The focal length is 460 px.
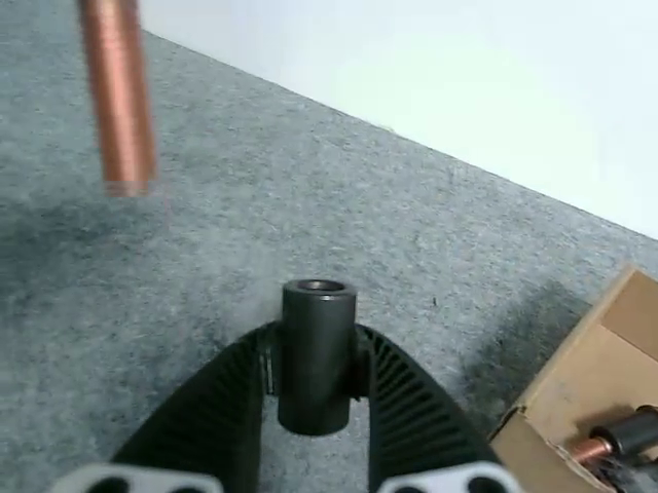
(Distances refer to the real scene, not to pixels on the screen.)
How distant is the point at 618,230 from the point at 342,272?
27.4 cm

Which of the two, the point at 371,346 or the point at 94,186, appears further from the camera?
the point at 94,186

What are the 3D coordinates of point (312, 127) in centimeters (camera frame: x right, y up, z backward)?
(-2.9, 11.6, -45.2)

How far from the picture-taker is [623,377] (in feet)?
0.911

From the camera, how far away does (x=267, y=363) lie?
11.5cm

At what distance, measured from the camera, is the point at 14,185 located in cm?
30.3

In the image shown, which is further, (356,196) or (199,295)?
(356,196)

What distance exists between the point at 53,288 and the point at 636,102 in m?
0.433

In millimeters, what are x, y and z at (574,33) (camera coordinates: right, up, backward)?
(186, 170, -370)

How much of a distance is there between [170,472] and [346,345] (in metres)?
0.055

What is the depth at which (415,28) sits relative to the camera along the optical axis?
421mm

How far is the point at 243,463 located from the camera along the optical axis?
8.2 cm

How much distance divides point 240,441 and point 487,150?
1.364 ft

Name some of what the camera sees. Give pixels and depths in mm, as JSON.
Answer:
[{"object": "black sleeve", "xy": [317, 352], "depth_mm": 115}]

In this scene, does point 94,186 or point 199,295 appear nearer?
point 199,295

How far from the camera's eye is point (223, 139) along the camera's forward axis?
0.401 meters

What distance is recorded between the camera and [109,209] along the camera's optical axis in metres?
0.304

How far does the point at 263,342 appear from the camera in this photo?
116 mm
